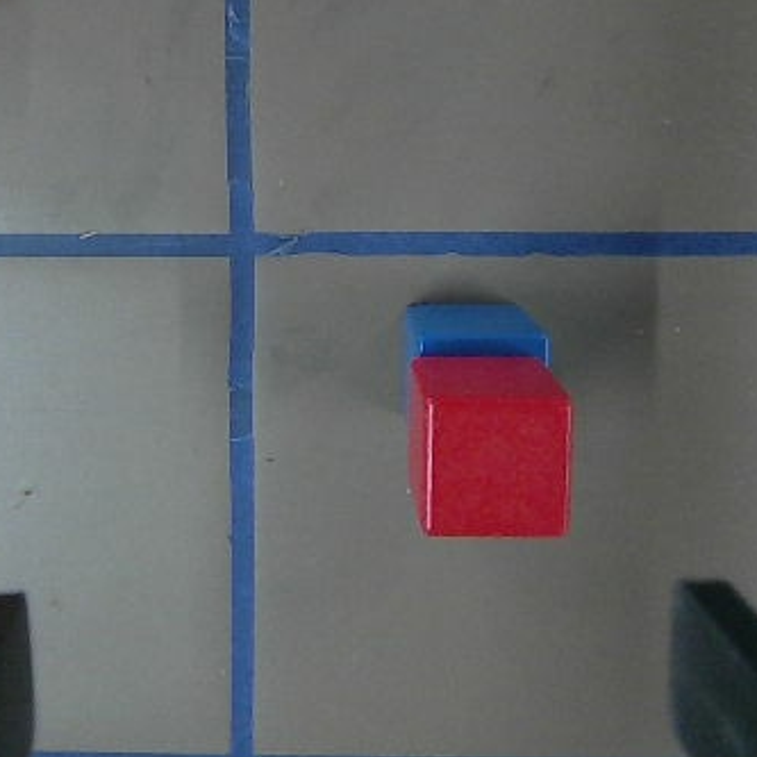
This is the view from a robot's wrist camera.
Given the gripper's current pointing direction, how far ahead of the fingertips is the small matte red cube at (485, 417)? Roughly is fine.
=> 19 cm
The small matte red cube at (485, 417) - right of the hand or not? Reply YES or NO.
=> YES
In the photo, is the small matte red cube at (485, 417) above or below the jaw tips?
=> above
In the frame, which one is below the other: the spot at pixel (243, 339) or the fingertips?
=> the fingertips
